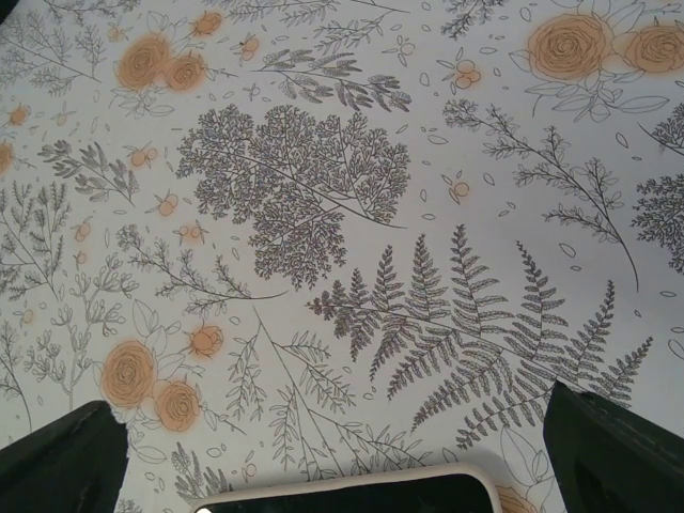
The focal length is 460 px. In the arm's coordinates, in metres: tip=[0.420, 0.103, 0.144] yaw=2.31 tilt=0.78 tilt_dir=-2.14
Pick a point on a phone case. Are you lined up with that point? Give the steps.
Phone case: at (450, 469)
Where the gripper would land if lowered straight down: (419, 412)
Offset right in the picture ≈ 0.012 m
Offset up in the picture ≈ -0.025 m
Picture right, in the arm's axes = (cos(yaw), sin(yaw)) = (cos(2.31), sin(2.31)) = (-0.674, 0.739)
Picture up, in the arm's axes = (-sin(yaw), cos(yaw)) = (-0.739, -0.674)
Move = offset right · picture right + offset up · picture up = 0.012 · (-0.674, 0.739) + (-0.025) · (-0.739, -0.674) = (0.010, 0.026) m
New position = tip + move = (0.420, 0.103) + (0.010, 0.026) = (0.430, 0.129) m
Distance to move = √(0.010² + 0.026²) = 0.028 m
Lined up (within 0.02 m)? 0.028 ≥ 0.02, so no
